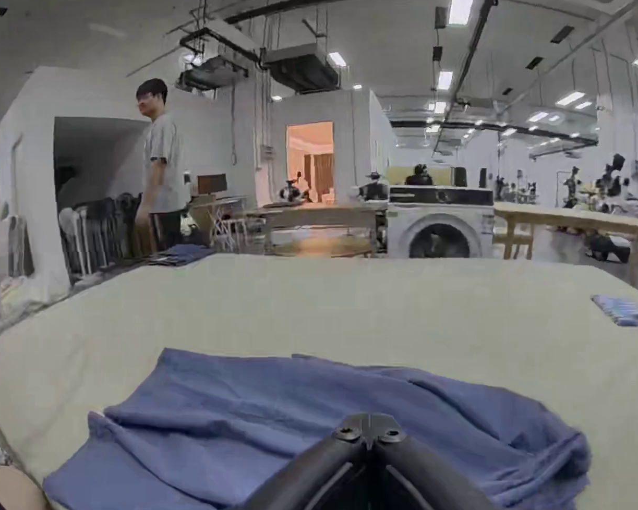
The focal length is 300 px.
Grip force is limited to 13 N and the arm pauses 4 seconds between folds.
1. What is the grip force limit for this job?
13 N
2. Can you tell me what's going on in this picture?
A dark gripper is over a crumpled blue cloth on a pale table, with a person standing to the left and a white washing machine in the large workshop-like room behind.
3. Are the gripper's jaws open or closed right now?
They look closed
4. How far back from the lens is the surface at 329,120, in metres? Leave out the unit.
6.212
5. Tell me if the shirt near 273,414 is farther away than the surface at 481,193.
No
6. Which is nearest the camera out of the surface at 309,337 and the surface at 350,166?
surface at 309,337
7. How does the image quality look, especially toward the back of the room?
Soft and smeared in the background
